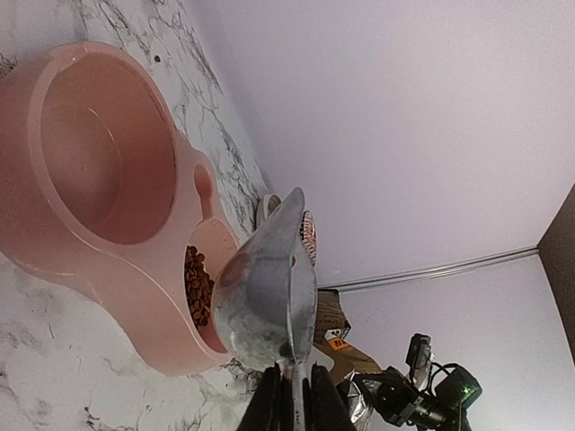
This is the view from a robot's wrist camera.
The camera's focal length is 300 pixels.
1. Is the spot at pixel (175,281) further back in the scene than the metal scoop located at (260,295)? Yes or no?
yes
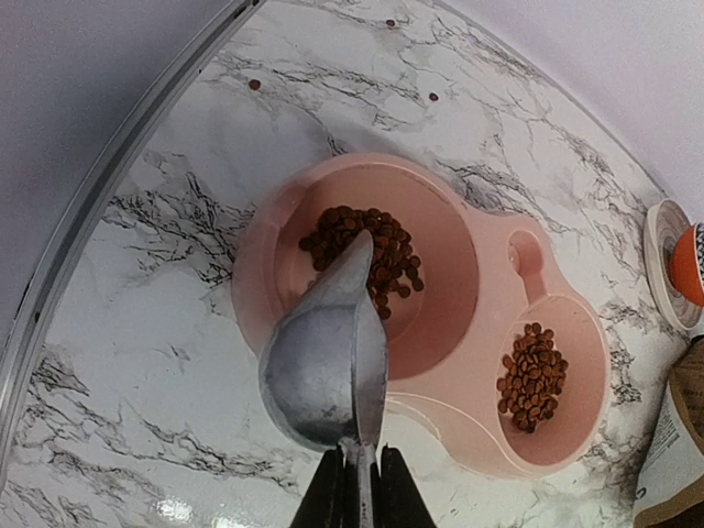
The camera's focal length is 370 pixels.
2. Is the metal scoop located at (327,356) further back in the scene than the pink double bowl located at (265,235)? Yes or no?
no
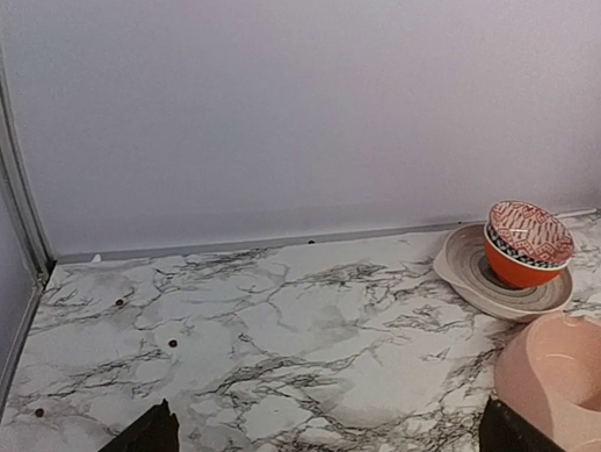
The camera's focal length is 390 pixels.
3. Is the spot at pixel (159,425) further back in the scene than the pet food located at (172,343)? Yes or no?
no
